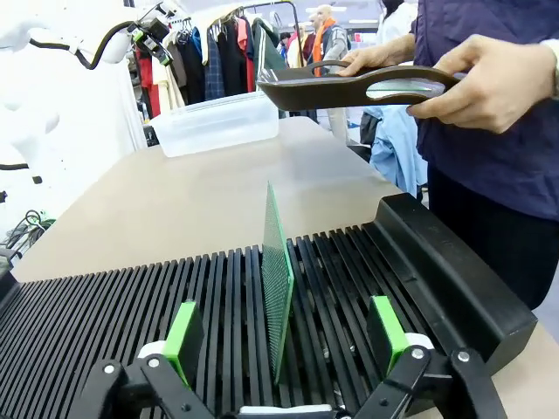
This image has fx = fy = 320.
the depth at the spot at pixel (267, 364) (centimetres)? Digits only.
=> 17.7
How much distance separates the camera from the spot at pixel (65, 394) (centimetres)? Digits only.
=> 15.8
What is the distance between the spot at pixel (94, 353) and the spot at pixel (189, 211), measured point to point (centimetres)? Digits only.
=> 25.8
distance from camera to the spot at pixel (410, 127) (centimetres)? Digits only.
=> 177.6
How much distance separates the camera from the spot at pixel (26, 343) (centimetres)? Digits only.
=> 20.0
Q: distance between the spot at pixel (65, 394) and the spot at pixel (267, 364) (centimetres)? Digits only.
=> 14.7
